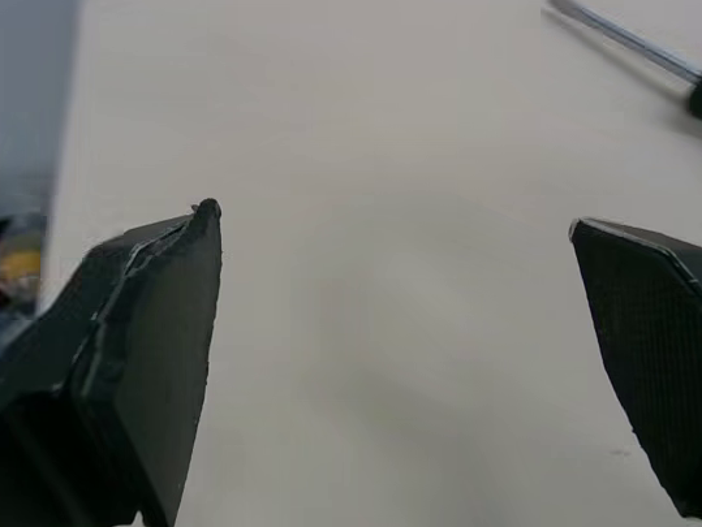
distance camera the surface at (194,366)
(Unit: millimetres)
About 79 mm.

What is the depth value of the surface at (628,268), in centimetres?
7.9 cm.

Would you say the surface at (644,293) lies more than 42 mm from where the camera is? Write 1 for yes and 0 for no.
1

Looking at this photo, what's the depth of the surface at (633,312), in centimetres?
About 7.7 cm from the camera.

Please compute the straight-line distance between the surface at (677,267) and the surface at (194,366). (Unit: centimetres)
Approximately 7.1 cm.

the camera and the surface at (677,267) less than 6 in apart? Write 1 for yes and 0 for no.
1

